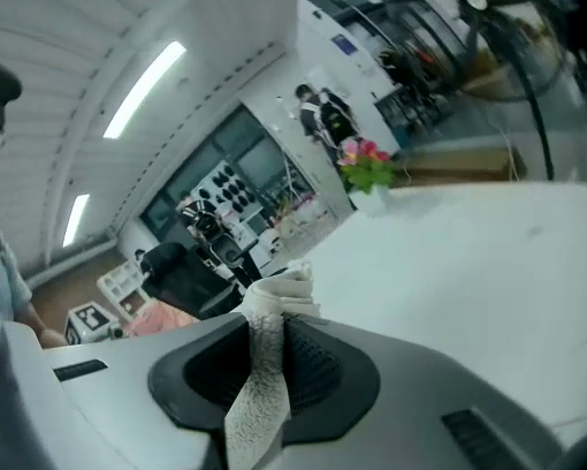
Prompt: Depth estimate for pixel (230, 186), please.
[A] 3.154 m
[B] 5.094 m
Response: [A]

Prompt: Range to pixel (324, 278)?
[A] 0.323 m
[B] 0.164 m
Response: [A]

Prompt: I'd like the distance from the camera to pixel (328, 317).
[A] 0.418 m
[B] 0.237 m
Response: [B]

